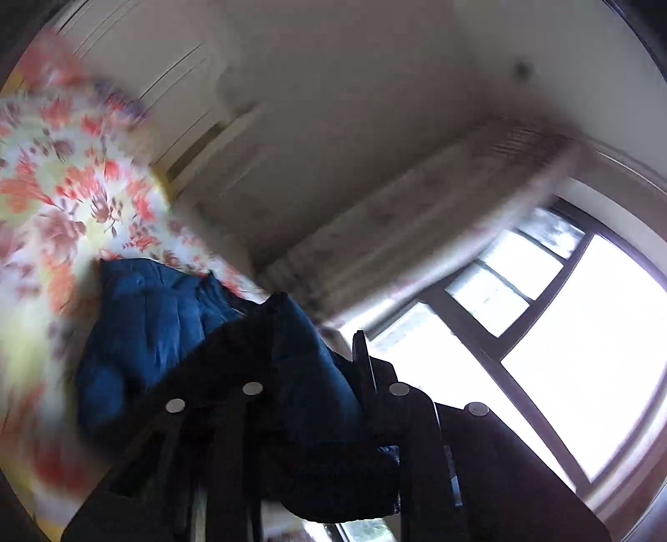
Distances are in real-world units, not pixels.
**What's the distance between pixel <513, 273> and pixel <323, 400>?**
56.7 in.

**What distance separates pixel <323, 400> from the camera?**
3.3 in.

**need distance pixel <294, 274> to pixel <131, 322>**
40.9 in.

**what is the distance from camera to pixel <430, 67> minus the distance to pixel <131, 322>**
37.3 in.

**Roughly how far is pixel <430, 67> from pixel <379, 90> in the actual scene?**
18.1 in.

**Distance of pixel <367, 232> from the lens?**
51.3 in.

**Distance of pixel <379, 90> from the lens?**
47.0 in.

**What's the depth to pixel <294, 274>?**
49.8 in.

